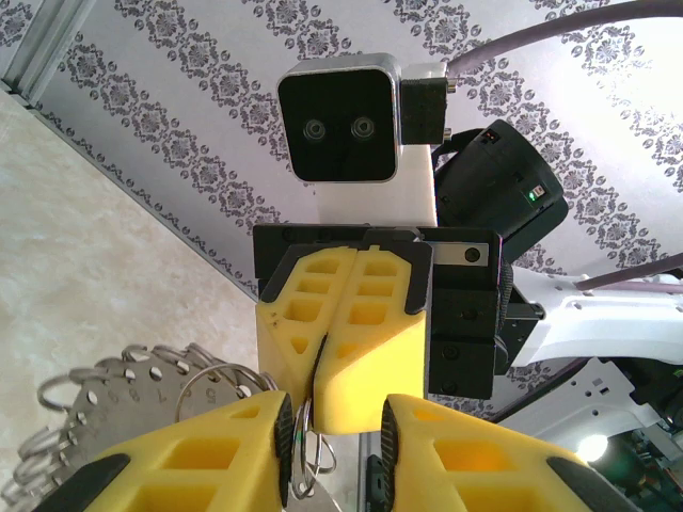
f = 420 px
Between the spot at (397,80) and the spot at (554,254), the lens is nearest to the spot at (397,80).
Checking the spot at (551,433) against the spot at (350,370), the one with less depth is the spot at (350,370).
The spot at (362,411) is at a depth of 10.7 cm.
